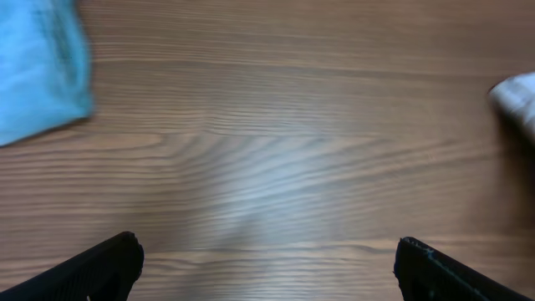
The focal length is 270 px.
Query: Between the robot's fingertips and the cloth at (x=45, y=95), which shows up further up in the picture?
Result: The cloth at (x=45, y=95)
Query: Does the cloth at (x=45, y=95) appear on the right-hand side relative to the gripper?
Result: No
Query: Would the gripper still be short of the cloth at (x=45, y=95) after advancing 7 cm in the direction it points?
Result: Yes
